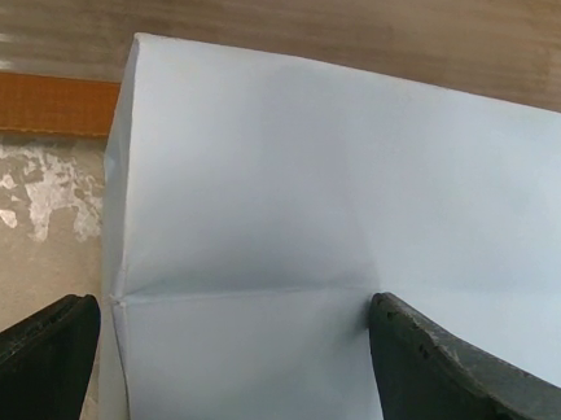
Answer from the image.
Operator: What is the Euclidean distance from the gripper fingertips to the paper bag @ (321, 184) (cm)? Format: JSON
Robot: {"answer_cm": 3.9}
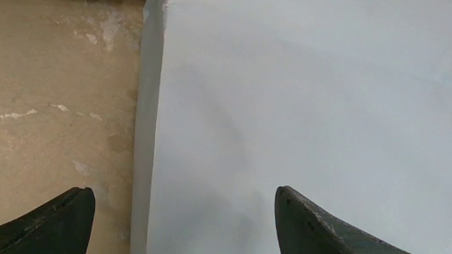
Operator: What is the Euclidean distance from the gripper fingertips to the paper bag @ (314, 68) (cm)? Format: JSON
Robot: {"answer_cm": 9.5}
